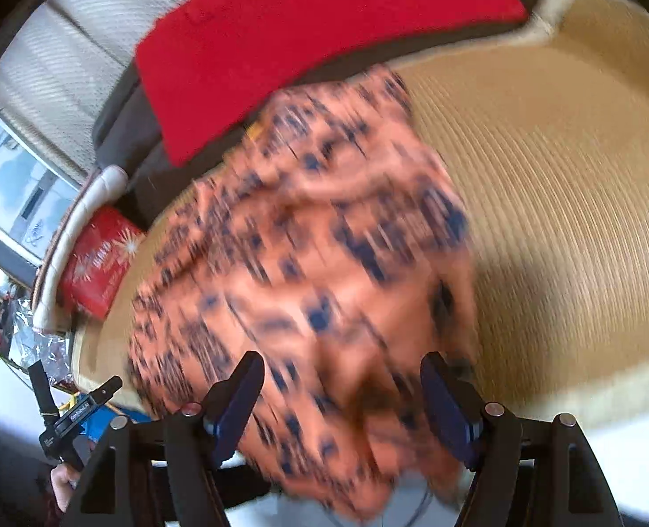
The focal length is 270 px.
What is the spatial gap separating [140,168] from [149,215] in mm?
165

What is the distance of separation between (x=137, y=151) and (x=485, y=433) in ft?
3.152

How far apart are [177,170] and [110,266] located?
374mm

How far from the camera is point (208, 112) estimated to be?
1.683 ft

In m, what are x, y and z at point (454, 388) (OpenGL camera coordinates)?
(0.043, -0.041, -0.076)

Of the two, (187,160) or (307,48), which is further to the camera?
(187,160)

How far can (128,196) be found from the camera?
28.83 inches

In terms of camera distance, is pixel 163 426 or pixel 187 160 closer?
pixel 163 426

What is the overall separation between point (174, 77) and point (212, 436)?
748 mm

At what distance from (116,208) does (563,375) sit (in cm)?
117.0

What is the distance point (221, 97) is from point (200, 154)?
16.1cm

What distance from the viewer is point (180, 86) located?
49.2 centimetres

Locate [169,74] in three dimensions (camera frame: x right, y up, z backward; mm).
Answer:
(-397, 483, -481)

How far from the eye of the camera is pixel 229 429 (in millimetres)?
70

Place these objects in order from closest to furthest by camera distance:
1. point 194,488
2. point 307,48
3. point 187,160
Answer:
point 194,488 < point 307,48 < point 187,160

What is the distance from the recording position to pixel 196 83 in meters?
0.478

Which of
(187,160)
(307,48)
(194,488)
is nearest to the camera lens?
(194,488)

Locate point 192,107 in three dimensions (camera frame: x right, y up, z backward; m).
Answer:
(-0.316, 0.372, -0.515)

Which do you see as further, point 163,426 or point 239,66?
point 239,66

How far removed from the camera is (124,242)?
2.332ft

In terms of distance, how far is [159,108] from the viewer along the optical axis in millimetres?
540

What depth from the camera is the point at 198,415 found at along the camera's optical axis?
0.218 ft

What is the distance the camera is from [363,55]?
0.365 meters
